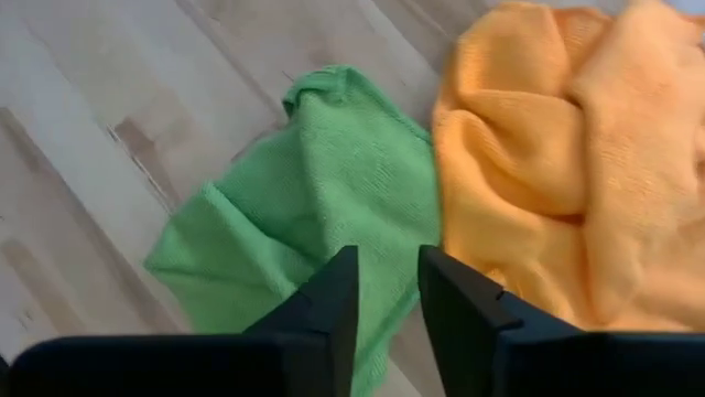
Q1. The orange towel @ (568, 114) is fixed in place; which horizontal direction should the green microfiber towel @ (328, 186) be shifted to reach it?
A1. right

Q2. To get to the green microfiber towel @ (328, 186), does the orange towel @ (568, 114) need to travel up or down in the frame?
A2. down

